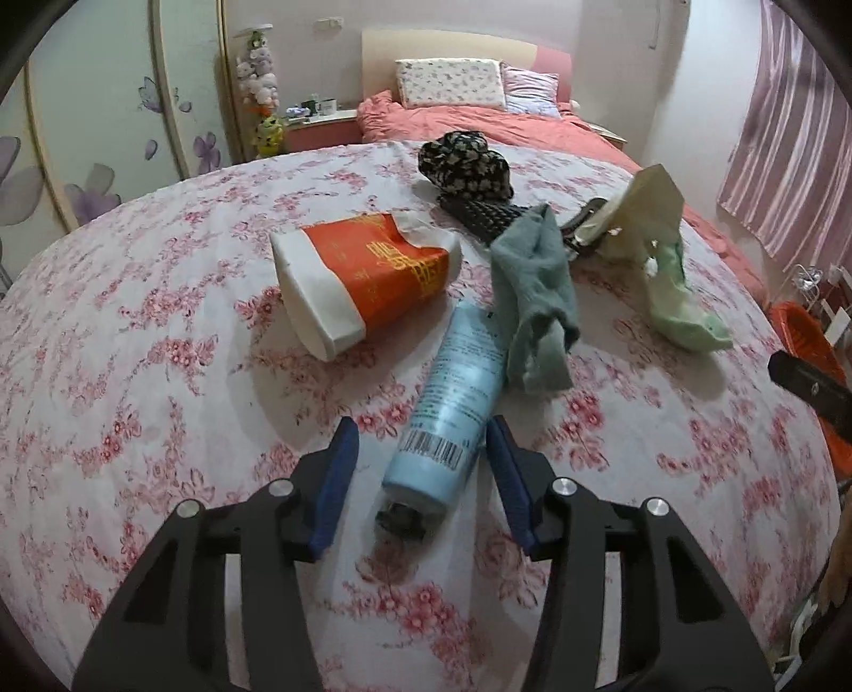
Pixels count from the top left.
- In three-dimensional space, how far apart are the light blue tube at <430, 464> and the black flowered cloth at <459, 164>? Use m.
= 0.215
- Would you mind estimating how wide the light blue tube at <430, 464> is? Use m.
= 0.026
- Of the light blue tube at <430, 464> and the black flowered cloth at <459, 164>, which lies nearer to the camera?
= light blue tube
